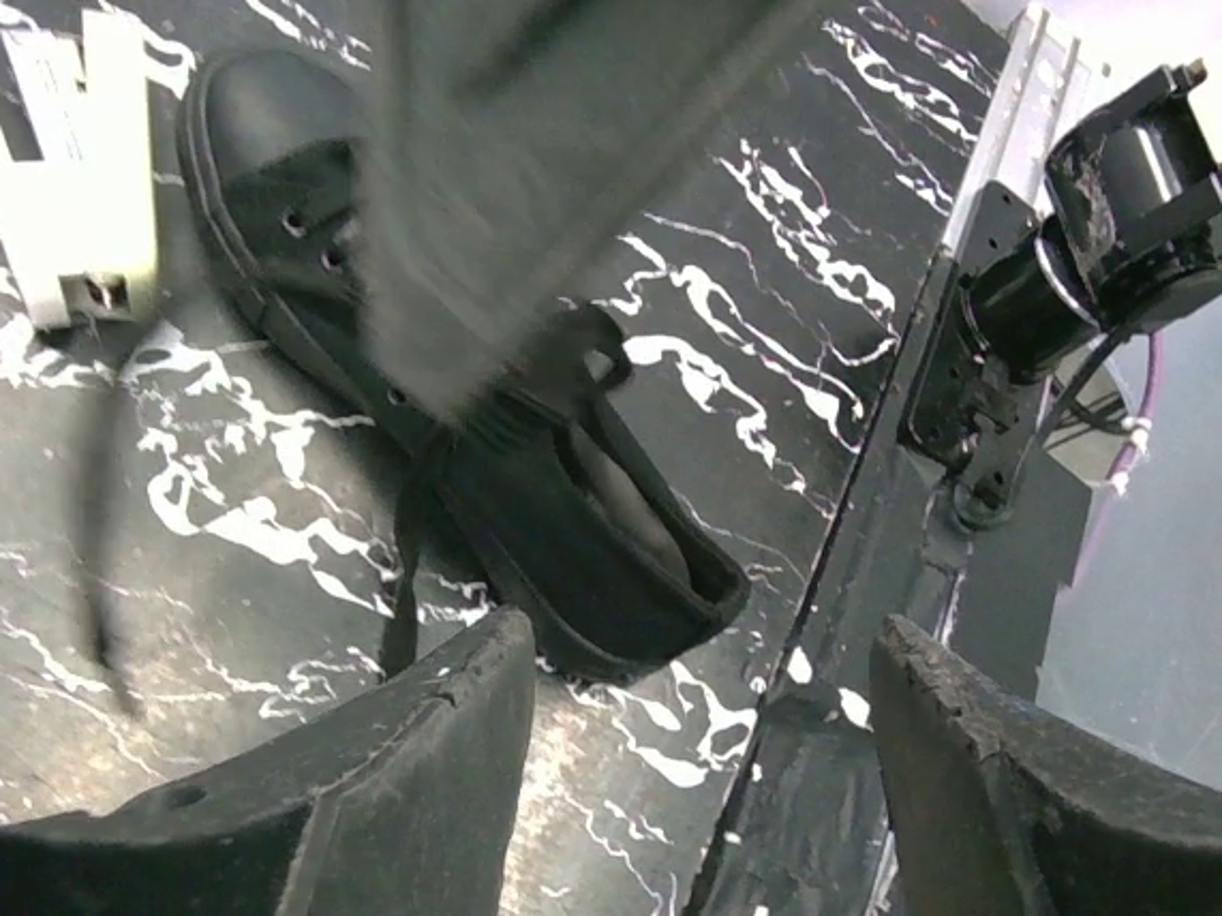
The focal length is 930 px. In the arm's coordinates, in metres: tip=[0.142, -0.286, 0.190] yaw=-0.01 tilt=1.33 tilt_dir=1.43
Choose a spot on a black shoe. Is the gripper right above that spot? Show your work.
Black shoe: pixel (600, 557)
Spot straight below the gripper: (448, 781)
Error right in the picture ≈ 0.025 m
Error up in the picture ≈ 0.060 m
Picture right, in the arm's axes = (cos(yaw), sin(yaw)) = (cos(-0.01), sin(-0.01)) = (1.000, -0.010)
Picture up, in the arm's axes = (-sin(yaw), cos(yaw)) = (0.010, 1.000)
Move = error right · picture right + error up · picture up = 0.025 · (1.000, -0.010) + 0.060 · (0.010, 1.000) = (0.026, 0.060) m
Target = tip + move = (0.142, -0.286) + (0.026, 0.060) = (0.168, -0.226) m
Length of the move = √(0.026² + 0.060²) = 0.065 m
Lined up (within 0.02 m)? 0.065 ≥ 0.02, so no
